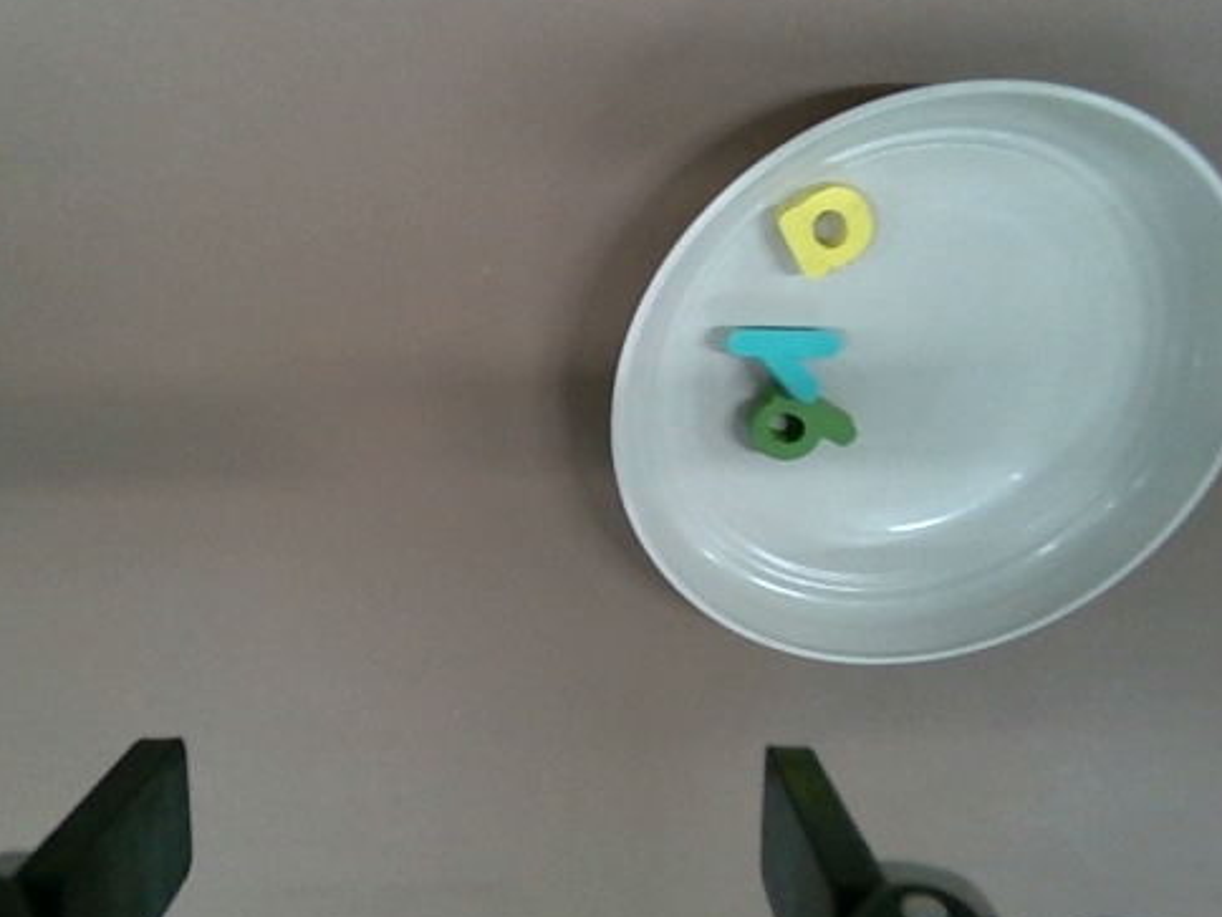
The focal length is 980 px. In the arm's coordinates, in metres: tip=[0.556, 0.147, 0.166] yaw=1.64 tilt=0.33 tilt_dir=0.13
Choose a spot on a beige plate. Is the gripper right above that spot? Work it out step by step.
Beige plate: pixel (1150, 534)
Where the gripper would land: (499, 371)
Error right in the image ≈ 0.216 m
Error up in the image ≈ -0.054 m
Image right, in the arm's axes = (cos(yaw), sin(yaw)) = (cos(1.64), sin(1.64)) = (-0.069, 0.998)
Image up, in the arm's axes = (-sin(yaw), cos(yaw)) = (-0.998, -0.069)
Move = error right × image right + error up × image up = 0.216 × (-0.069, 0.998) + (-0.054) × (-0.998, -0.069) = (0.039, 0.219) m
Target = tip + move = (0.556, 0.147) + (0.039, 0.219) = (0.595, 0.366) m
Distance to move = √(0.039² + 0.219²) = 0.222 m
Lined up (within 0.02 m)? 0.222 ≥ 0.02, so no
